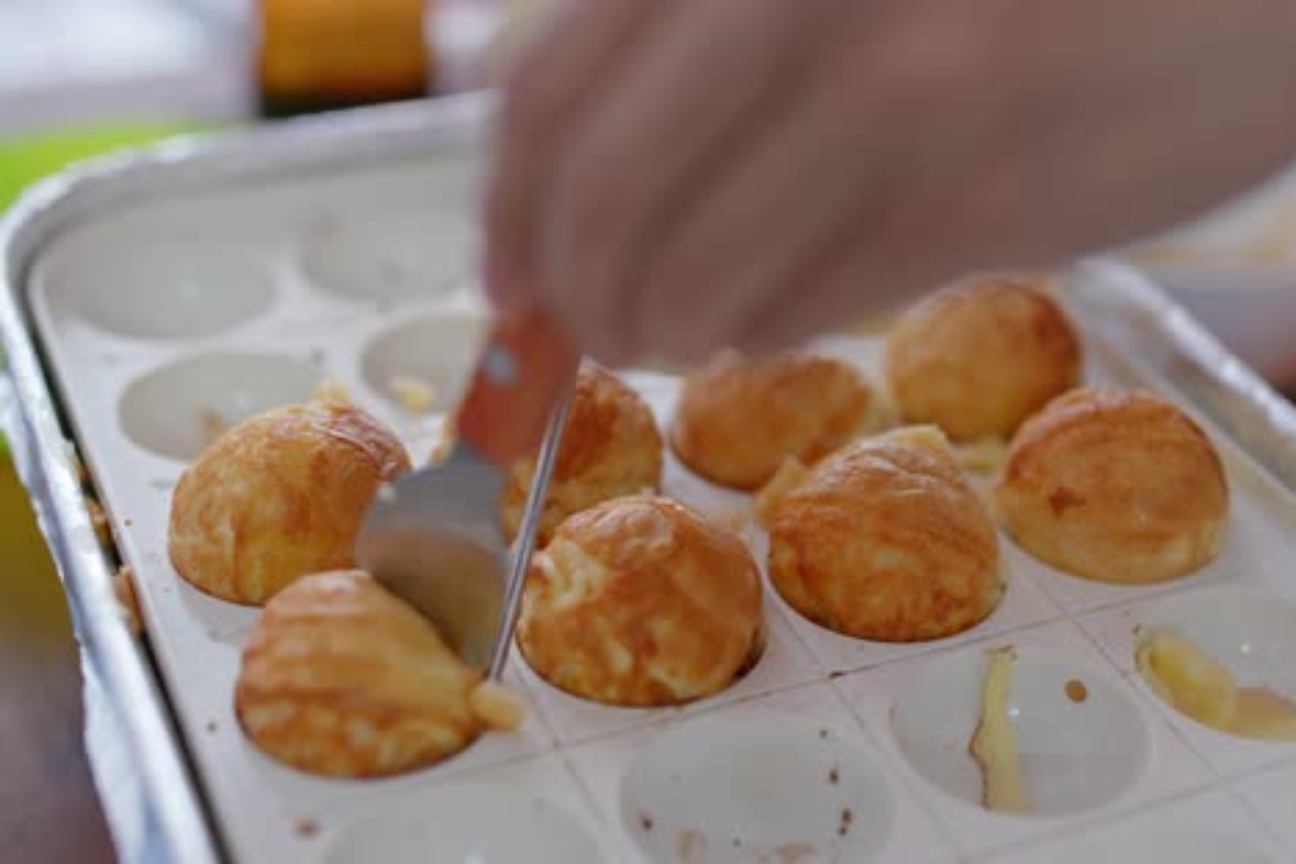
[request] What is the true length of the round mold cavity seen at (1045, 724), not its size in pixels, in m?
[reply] 0.042 m.
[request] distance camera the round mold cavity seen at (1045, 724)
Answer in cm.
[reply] 42.5 cm.
